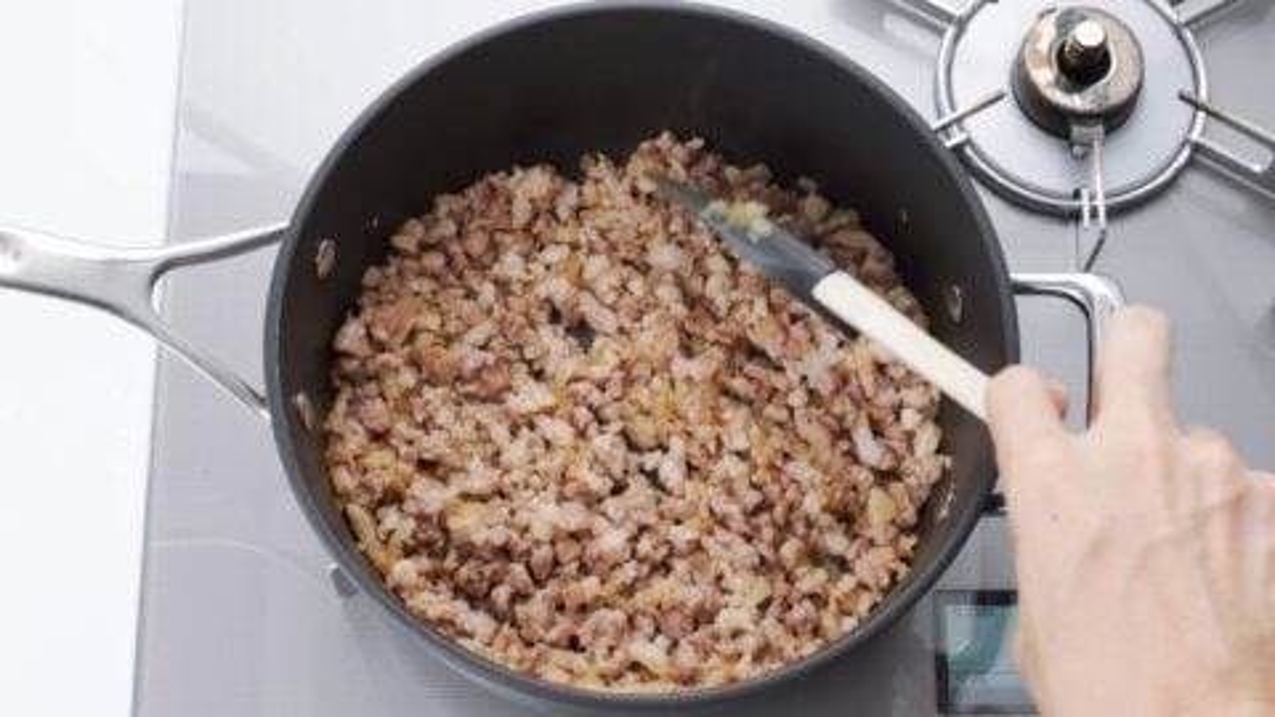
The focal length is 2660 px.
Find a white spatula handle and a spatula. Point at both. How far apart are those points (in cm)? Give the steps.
White spatula handle: pixel (904, 341), depth ≈ 86.1 cm
Spatula: pixel (830, 290), depth ≈ 88.9 cm
Gap across the image ≈ 2.8 cm
Depth gap = 88.9 - 86.1 = 2.8 cm
Total distance = √(gap across the image² + depth gap²) = √(2.8² + 2.8²) = 4.0 cm
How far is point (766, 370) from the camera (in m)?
0.982
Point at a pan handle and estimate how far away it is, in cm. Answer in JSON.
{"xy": [1085, 301], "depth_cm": 90.5}
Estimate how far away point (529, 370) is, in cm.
98.4
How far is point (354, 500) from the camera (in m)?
0.945
